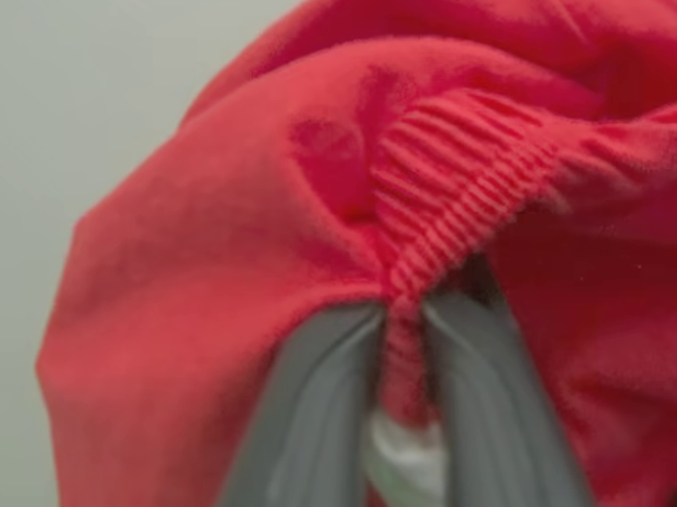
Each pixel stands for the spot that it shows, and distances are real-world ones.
Query: How far is the spot at [471, 40] away from the spot at [659, 106]?
Result: roughly 0.028 metres
Query: Work out whether the spot at [18, 267] or the spot at [456, 291] is the more distant one.
Result: the spot at [18, 267]
Query: Tell me which of the spot at [174, 61] and the spot at [471, 40] sits nearer to the lens.
Result: the spot at [471, 40]
